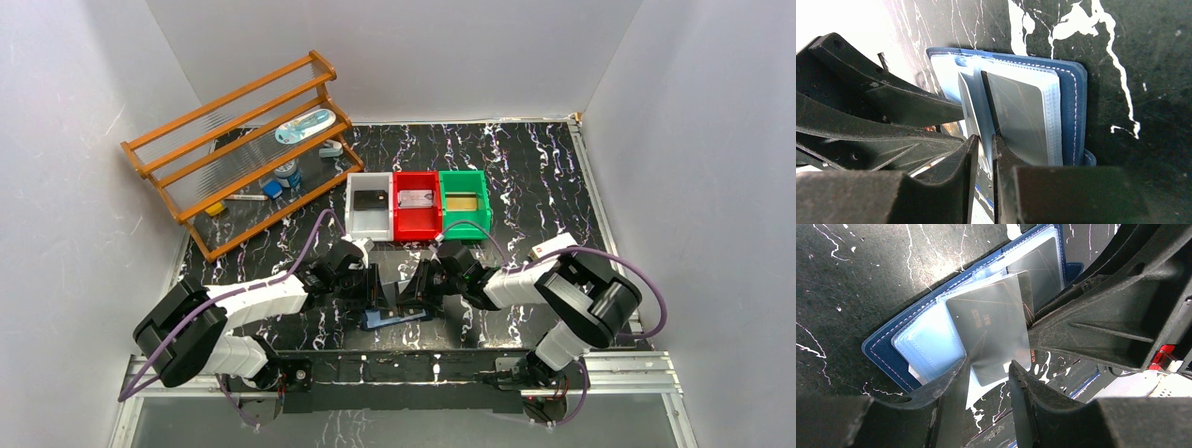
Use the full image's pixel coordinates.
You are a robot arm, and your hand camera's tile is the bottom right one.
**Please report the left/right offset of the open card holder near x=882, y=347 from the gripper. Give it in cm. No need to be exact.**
Left: 6 cm.

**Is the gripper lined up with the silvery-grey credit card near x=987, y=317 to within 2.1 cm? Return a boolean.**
False

